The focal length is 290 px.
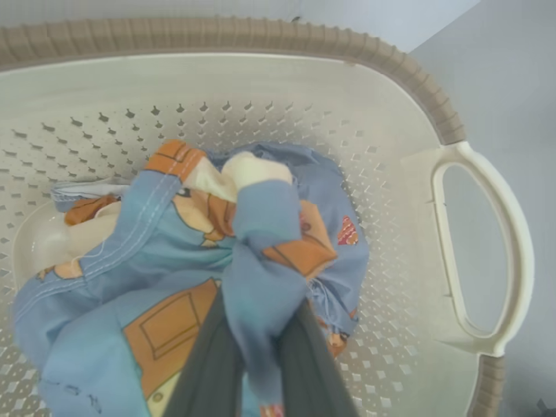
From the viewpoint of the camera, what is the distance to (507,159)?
1.082ft

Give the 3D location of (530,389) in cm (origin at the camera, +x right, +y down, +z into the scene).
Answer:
(28.9, 20.8, 32.3)

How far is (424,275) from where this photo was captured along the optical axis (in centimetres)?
19.0

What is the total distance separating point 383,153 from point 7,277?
0.718ft

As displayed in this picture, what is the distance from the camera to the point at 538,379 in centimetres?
32.6

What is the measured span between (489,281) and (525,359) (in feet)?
0.344

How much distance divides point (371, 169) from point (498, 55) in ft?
0.980

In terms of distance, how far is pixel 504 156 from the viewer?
0.329m

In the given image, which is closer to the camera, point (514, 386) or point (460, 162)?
point (460, 162)

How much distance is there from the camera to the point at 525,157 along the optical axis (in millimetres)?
339

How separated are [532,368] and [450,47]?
14.82 inches

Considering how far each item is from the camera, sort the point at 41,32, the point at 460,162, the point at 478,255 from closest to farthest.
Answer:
1. the point at 41,32
2. the point at 460,162
3. the point at 478,255

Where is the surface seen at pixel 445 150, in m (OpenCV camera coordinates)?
(0.086, -0.030, 0.149)

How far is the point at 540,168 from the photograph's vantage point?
0.346 metres

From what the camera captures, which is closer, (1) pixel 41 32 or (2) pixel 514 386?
(1) pixel 41 32

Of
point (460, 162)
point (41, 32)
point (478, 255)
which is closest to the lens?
point (41, 32)

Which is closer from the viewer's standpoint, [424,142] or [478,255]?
[424,142]

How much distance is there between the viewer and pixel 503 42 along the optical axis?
1.130ft

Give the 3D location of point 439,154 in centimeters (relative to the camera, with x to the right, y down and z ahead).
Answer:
(8.5, -2.8, 15.2)

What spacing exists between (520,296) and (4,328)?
0.852 ft

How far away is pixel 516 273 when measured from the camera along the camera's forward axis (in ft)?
0.465

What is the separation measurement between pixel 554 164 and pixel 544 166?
0.020m

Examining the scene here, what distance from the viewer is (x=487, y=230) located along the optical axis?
0.317 m
